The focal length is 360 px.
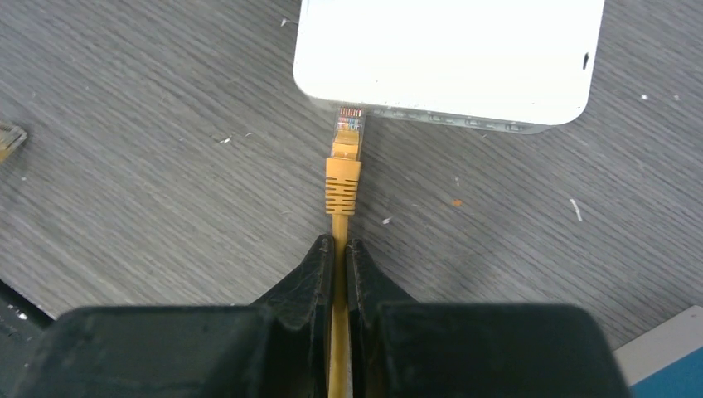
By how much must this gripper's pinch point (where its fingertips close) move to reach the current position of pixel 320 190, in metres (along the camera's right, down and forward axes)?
(-0.008, -0.024, 0.004)

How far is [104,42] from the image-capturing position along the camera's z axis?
159 mm

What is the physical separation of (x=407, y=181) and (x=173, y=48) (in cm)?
11.7

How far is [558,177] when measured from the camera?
0.144m

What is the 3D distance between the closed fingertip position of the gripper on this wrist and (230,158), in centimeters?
6.1

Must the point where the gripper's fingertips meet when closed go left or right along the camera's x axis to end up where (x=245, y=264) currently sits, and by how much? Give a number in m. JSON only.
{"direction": "left", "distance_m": 0.042}

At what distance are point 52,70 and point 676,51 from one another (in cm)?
26.3

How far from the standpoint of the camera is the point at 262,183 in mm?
155

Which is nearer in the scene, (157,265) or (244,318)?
(244,318)

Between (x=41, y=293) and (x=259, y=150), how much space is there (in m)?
0.125

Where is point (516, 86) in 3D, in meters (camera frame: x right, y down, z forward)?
(0.058, -0.040, 0.121)

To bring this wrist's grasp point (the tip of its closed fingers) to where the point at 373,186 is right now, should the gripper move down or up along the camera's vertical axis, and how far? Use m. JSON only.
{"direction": "up", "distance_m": 0.025}

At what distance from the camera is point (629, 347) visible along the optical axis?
0.463 ft

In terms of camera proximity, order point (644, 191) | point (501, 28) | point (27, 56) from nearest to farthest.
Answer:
point (501, 28)
point (644, 191)
point (27, 56)

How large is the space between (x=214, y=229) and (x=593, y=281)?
16.0 centimetres

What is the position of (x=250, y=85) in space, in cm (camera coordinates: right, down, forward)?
(-4.2, -5.1, 15.4)

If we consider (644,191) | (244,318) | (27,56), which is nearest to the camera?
(244,318)

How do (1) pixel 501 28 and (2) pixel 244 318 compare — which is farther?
(1) pixel 501 28

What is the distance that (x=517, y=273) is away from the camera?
0.147 metres

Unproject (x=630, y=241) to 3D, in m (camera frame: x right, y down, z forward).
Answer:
(0.114, 0.015, 0.142)

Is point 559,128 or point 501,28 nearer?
point 501,28

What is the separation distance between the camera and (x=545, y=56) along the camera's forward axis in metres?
0.120

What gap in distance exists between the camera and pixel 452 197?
0.486 ft

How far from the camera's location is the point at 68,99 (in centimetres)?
16.2

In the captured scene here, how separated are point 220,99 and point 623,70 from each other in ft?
0.541

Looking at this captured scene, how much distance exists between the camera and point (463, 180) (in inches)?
5.80

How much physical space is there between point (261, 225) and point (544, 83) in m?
0.121
